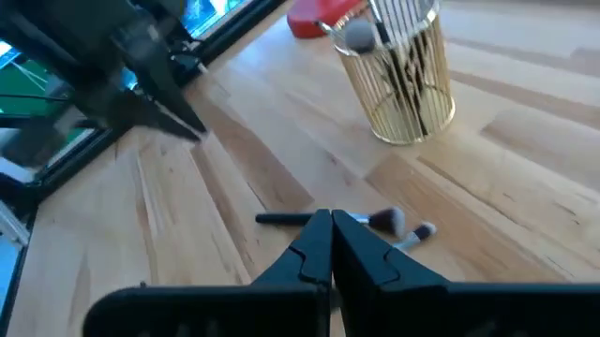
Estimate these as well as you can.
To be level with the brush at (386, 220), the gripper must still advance 4.0 inches.
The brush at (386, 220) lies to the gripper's right.
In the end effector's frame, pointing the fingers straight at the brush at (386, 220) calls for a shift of 1.9 inches right and 2.3 inches down.
